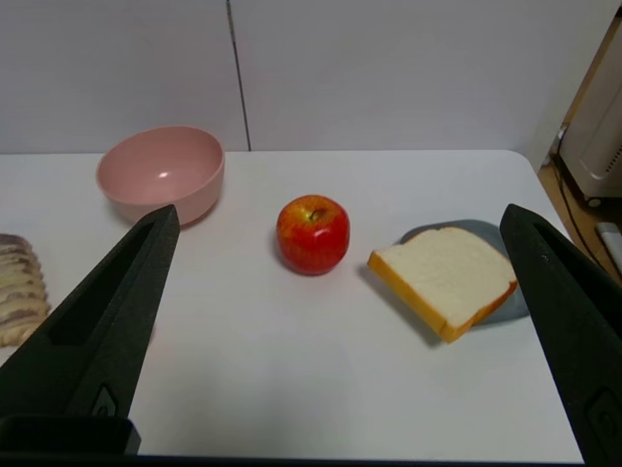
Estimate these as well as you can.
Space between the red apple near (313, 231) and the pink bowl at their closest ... 99 mm
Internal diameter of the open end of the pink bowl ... 146 mm
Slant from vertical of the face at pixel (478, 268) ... 79 deg
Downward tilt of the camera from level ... 47 deg
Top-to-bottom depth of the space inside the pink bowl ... 63 mm
